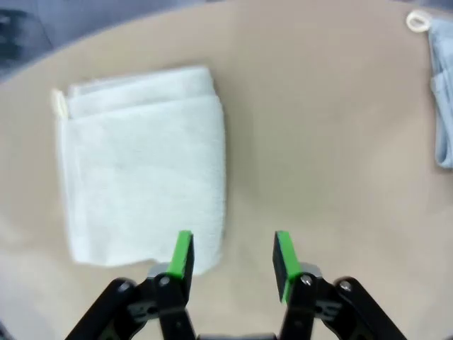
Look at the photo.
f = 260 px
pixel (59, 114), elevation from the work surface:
0 millimetres.
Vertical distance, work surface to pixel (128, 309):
174 millimetres.
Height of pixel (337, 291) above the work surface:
162 millimetres.
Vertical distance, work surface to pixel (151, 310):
168 millimetres.
